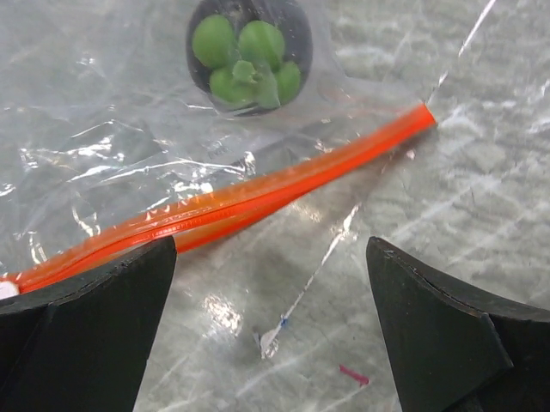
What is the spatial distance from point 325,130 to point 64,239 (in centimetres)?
19.0

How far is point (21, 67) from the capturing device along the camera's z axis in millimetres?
291

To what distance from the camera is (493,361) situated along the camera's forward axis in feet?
0.198

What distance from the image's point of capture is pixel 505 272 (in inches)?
7.00

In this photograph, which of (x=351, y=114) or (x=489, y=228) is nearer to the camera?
(x=489, y=228)

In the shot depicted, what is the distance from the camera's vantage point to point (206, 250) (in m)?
0.214

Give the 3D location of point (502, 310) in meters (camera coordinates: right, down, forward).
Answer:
(0.047, 0.022, 0.071)

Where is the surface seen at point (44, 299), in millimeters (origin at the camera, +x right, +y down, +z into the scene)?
(-56, 22, 79)

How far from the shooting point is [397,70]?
0.221 meters

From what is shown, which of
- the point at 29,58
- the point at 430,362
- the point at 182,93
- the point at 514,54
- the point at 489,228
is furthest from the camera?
the point at 29,58

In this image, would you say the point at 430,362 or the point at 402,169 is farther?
the point at 402,169

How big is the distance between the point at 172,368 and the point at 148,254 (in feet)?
0.364

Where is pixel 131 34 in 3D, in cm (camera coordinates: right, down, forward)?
(-12.4, -14.0, 27.6)

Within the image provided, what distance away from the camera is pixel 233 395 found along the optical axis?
18.8 cm

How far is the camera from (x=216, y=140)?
228mm

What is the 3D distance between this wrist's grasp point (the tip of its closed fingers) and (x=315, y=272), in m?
0.058

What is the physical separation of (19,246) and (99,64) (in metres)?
0.154

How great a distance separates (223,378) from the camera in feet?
0.627

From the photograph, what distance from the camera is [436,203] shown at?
0.194 m

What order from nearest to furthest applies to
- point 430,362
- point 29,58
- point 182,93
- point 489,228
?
1. point 430,362
2. point 489,228
3. point 182,93
4. point 29,58

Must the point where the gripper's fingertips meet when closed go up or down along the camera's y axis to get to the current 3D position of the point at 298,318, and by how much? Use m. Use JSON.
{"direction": "down", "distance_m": 0.047}

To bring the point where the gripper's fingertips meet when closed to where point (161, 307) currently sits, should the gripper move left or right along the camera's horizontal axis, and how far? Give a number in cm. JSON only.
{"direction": "left", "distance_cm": 4.3}

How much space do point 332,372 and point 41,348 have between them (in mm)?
149

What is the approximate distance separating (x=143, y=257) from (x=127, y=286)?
0.014 m

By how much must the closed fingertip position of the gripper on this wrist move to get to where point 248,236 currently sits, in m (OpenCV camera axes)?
(-0.015, 0.002, 0.061)

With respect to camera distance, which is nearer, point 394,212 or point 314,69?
point 394,212
